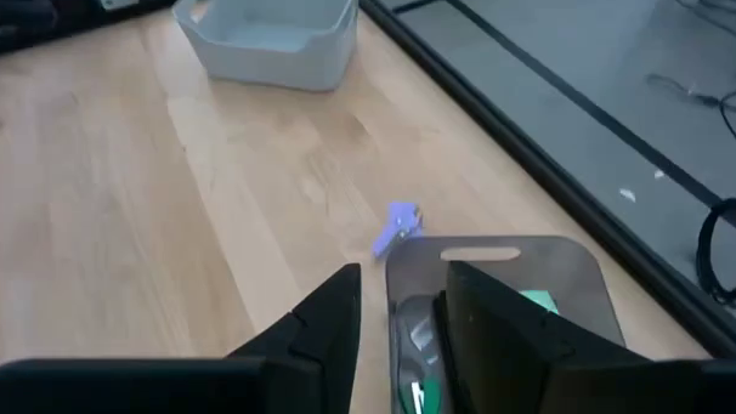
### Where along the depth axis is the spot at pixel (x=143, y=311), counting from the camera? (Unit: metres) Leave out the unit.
0.326

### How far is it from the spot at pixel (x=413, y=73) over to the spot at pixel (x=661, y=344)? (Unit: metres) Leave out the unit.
0.375

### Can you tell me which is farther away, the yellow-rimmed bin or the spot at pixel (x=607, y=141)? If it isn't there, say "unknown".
unknown

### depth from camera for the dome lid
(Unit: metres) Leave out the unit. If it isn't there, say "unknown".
unknown

